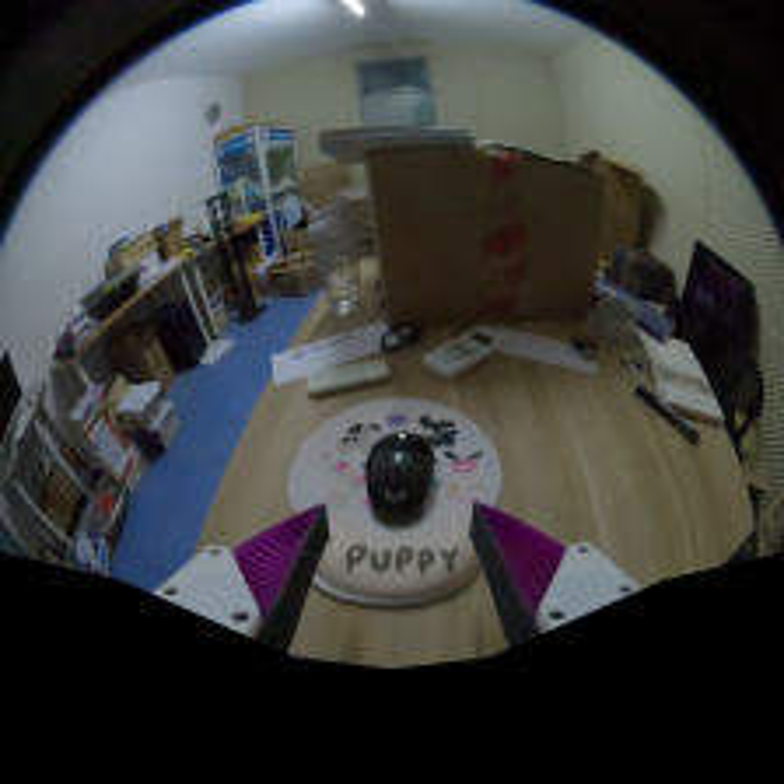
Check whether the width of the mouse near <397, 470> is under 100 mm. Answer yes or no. Yes
